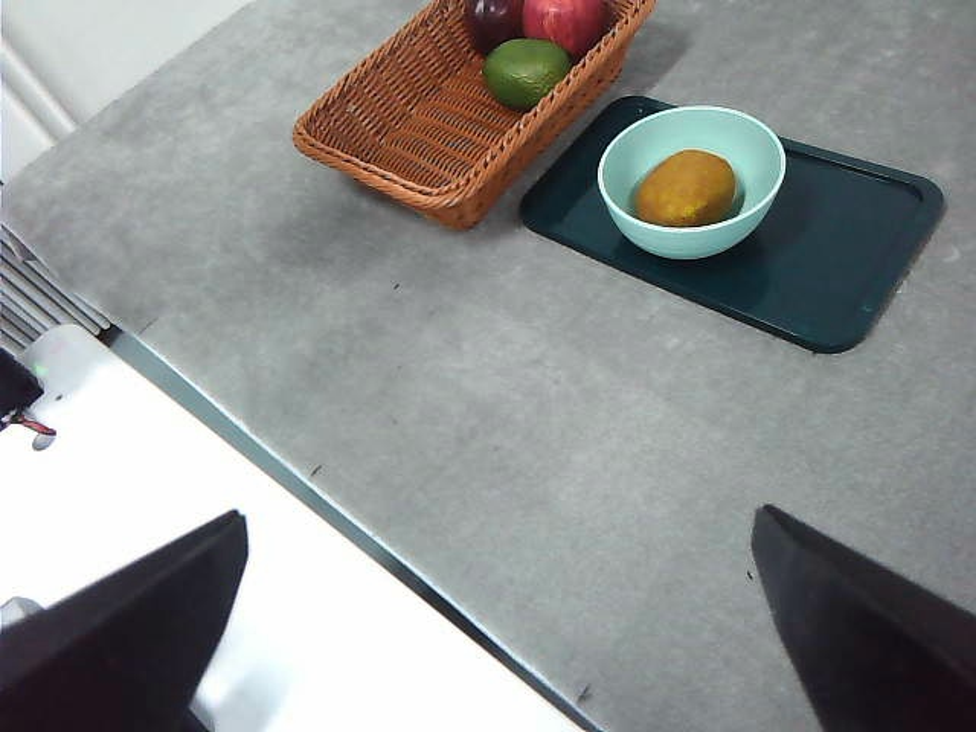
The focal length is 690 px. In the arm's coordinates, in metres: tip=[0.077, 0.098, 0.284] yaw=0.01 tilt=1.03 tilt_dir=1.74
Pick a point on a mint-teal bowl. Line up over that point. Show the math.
Mint-teal bowl: at (627, 147)
Going straight down, the gripper lands: below the picture
Offset right in the picture: about 0.041 m
Offset up in the picture: about 0.368 m
Picture right, in the arm's axes = (cos(yaw), sin(yaw)) = (cos(0.01), sin(0.01)) = (1.000, 0.010)
Picture up, in the arm's axes = (-sin(yaw), cos(yaw)) = (-0.010, 1.000)
Move = offset right * picture right + offset up * picture up = 0.041 * (1.000, 0.010) + 0.368 * (-0.010, 1.000) = (0.037, 0.368) m
Goal = tip + move = (0.077, 0.098) + (0.037, 0.368) = (0.114, 0.466) m
Distance to move = sqrt(0.037^2 + 0.368^2) = 0.370 m
Lined up before the move (within 0.02 m)? 0.370 >= 0.02, so no
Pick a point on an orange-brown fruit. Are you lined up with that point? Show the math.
Orange-brown fruit: at (687, 188)
Going straight down, the gripper lands: below the picture
Offset right in the picture: about 0.075 m
Offset up in the picture: about 0.317 m
Picture right, in the arm's axes = (cos(yaw), sin(yaw)) = (cos(0.01), sin(0.01)) = (1.000, 0.010)
Picture up, in the arm's axes = (-sin(yaw), cos(yaw)) = (-0.010, 1.000)
Move = offset right * picture right + offset up * picture up = 0.075 * (1.000, 0.010) + 0.317 * (-0.010, 1.000) = (0.072, 0.318) m
Goal = tip + move = (0.077, 0.098) + (0.072, 0.318) = (0.149, 0.416) m
Distance to move = sqrt(0.072^2 + 0.318^2) = 0.326 m
Lined up (within 0.02 m)? 0.326 >= 0.02, so no
